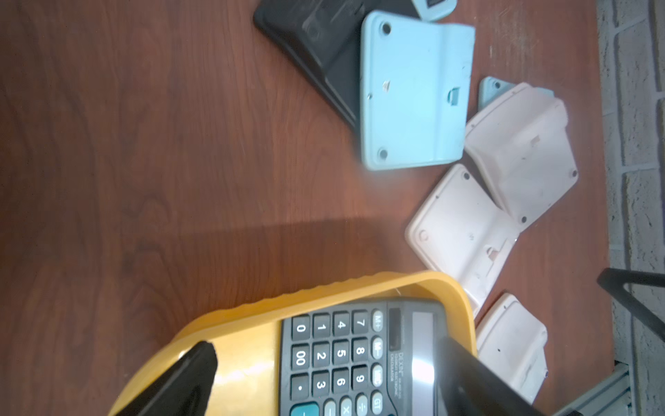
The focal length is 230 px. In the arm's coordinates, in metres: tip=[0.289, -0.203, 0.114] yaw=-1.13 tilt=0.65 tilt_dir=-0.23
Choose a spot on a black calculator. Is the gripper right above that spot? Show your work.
Black calculator: at (358, 357)
Going straight down, the gripper lands at: (294, 308)
Error right in the image: about 0.065 m
Error up in the image: about -0.058 m
Image right, in the arm's axes = (cos(yaw), sin(yaw)) = (cos(-1.13), sin(-1.13)) = (0.427, -0.904)
Image up, in the arm's axes = (-sin(yaw), cos(yaw)) = (0.904, 0.427)
Move = error right * image right + error up * image up = 0.065 * (0.427, -0.904) + (-0.058) * (0.904, 0.427) = (-0.025, -0.084) m
Goal = tip + move = (0.289, -0.203) + (-0.025, -0.084) = (0.264, -0.287) m
Distance to move = sqrt((-0.025)^2 + (-0.084)^2) = 0.088 m
Lined up (within 0.02 m)? 0.088 >= 0.02, so no
